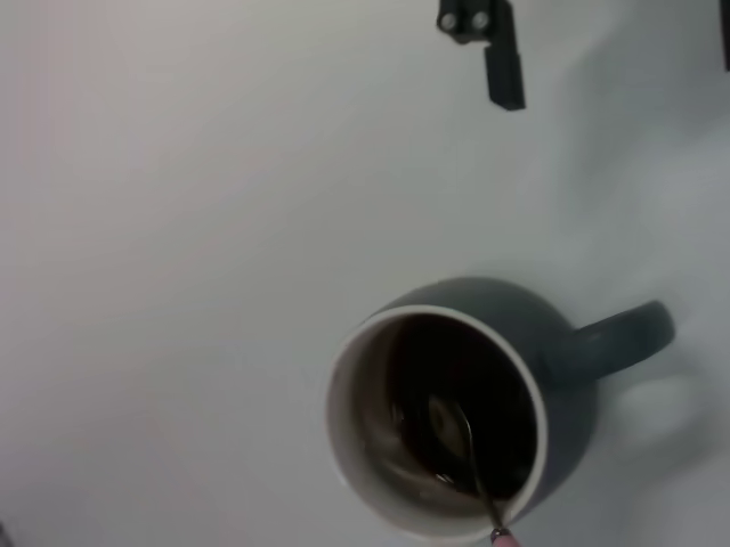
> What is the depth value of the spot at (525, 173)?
Roughly 29.8 centimetres.
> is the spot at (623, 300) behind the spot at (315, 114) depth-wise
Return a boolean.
False
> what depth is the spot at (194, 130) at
Roughly 37.3 centimetres.
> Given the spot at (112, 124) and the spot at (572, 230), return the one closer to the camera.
The spot at (572, 230).
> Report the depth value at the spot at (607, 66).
Roughly 28.2 centimetres.
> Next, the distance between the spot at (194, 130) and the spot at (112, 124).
Roughly 5.8 centimetres.
